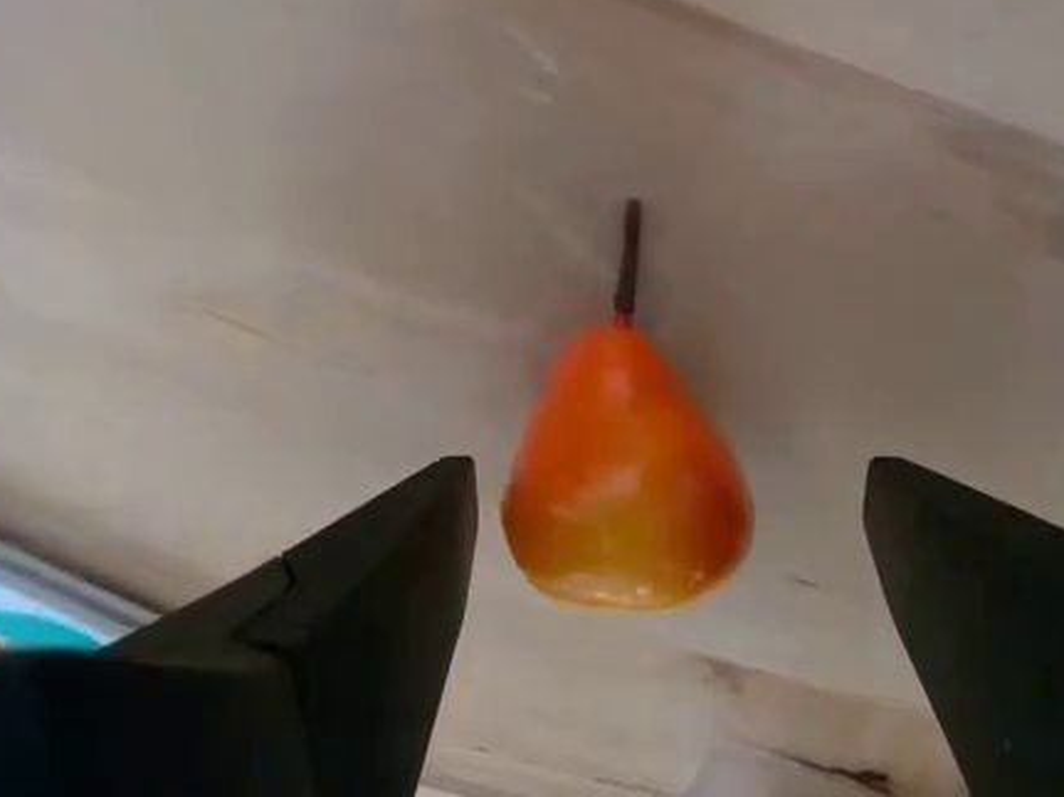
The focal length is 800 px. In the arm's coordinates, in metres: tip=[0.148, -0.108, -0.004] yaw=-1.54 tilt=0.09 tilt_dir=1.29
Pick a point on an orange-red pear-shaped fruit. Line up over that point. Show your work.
Orange-red pear-shaped fruit: at (623, 482)
Going straight down, the gripper lands at: (678, 500)
Gap right in the image ≈ -0.007 m
Gap up in the image ≈ 0.010 m
Image right, in the arm's axes = (cos(yaw), sin(yaw)) = (cos(-1.54), sin(-1.54)) = (0.031, -1.000)
Image up, in the arm's axes = (-sin(yaw), cos(yaw)) = (1.000, 0.031)
Move = gap right × image right + gap up × image up = -0.007 × (0.031, -1.000) + 0.010 × (1.000, 0.031) = (0.010, 0.007) m
New position = tip + move = (0.148, -0.108) + (0.010, 0.007) = (0.158, -0.101) m
Length of the move = √(0.010² + 0.007²) = 0.012 m
Lined up to begin with (within 0.02 m)? 0.012 < 0.02, so yes
